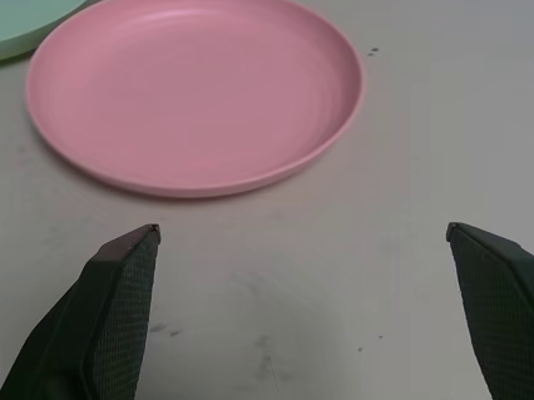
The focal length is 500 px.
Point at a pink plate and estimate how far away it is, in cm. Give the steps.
Pixel: (186, 89)
Edges: (26, 90), (362, 90)
Span in the image = 362 − 26 = 336 px
Physical span ≈ 18.7 cm
Depth = focal length × physical span ÷ span in the image = 500 × 18.7 ÷ 336 = 27.8 cm
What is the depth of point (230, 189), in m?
0.243
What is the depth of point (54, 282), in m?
0.218
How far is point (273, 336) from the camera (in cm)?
20.9
